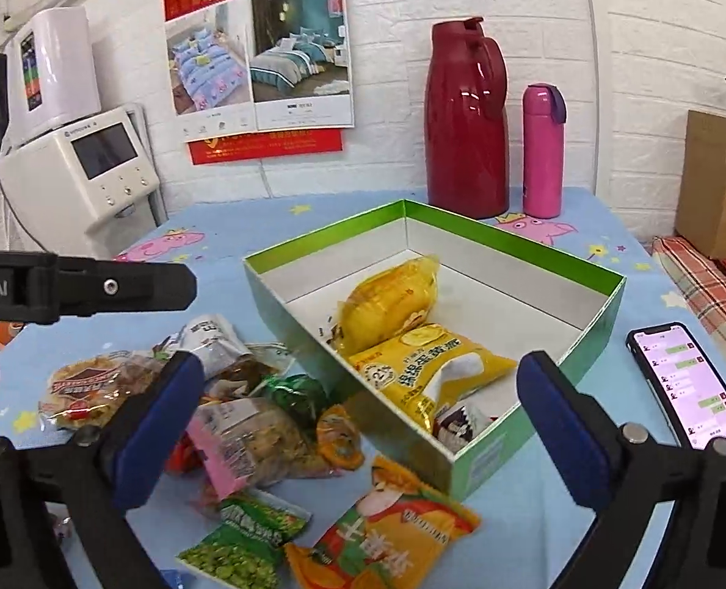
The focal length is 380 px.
<question>How far does the camera sit from the point at (504, 458)? Report lengths in millimetres.</question>
<answer>Depth: 200 millimeters.</answer>
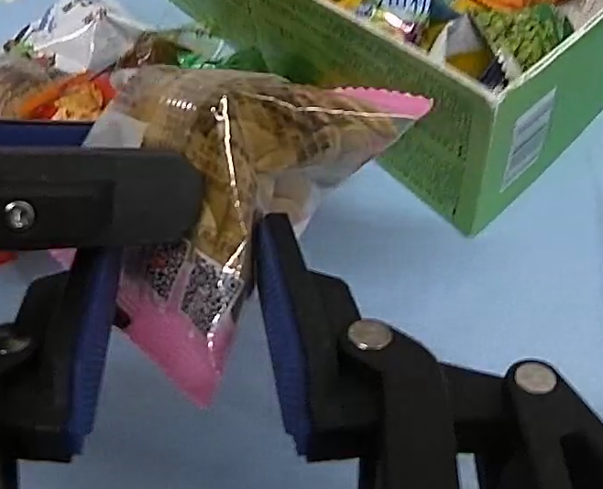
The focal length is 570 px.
<question>How far does the camera sit from the point at (129, 488)? Report lengths in millimetres.</question>
<answer>Depth: 166 millimeters.</answer>
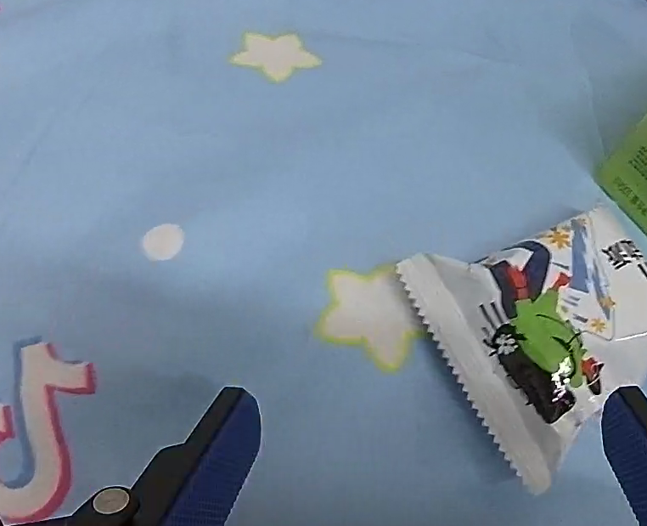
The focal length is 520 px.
<question>How far does the camera sit from the point at (14, 393)? Report lengths in millimetres.</question>
<answer>Depth: 127 millimeters.</answer>
